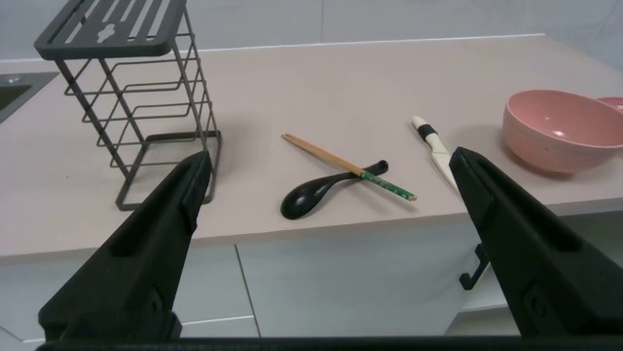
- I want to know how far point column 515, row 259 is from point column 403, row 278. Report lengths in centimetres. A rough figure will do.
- They're about 43 cm apart.
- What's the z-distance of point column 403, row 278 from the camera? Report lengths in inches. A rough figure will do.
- 19 in, roughly.
